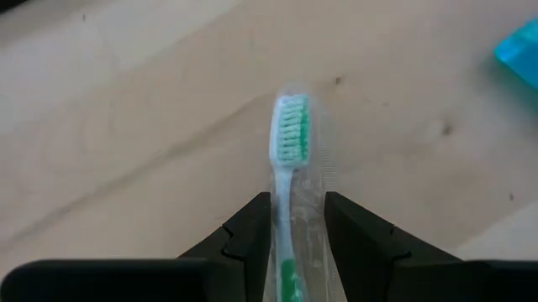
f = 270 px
the wrapped green toothbrush at x=291, y=133 distance along gripper axis = 0.2 inches.
jaw alignment to the wrapped green toothbrush at x=291, y=133 = 0.1 inches to the left, then 1.0 inches up.
